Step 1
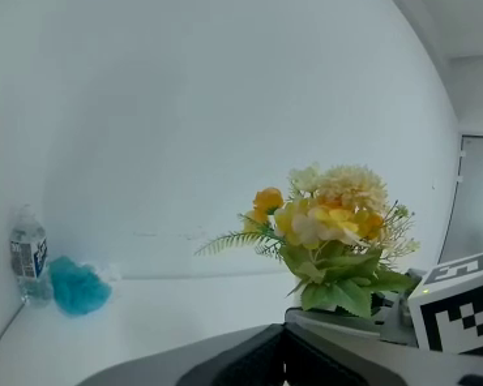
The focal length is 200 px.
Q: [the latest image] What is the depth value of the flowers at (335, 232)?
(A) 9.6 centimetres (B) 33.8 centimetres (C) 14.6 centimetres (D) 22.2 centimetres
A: C
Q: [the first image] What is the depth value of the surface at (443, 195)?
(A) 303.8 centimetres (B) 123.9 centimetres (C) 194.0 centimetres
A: B
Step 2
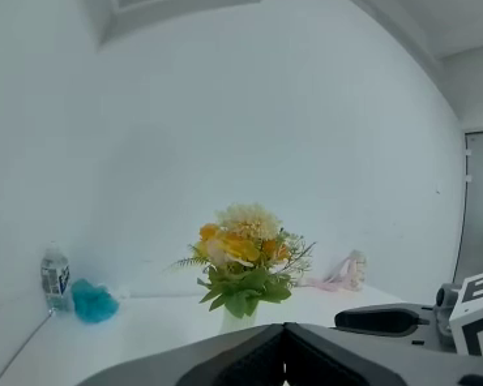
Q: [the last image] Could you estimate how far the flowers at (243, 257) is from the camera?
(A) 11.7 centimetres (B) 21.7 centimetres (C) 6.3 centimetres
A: B
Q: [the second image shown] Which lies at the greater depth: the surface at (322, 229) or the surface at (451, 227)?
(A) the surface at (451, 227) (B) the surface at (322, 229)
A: A
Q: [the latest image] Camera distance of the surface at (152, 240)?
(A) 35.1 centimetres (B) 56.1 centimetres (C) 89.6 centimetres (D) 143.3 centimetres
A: B
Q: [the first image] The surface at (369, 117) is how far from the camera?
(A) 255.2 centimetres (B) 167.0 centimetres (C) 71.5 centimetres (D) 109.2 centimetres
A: C
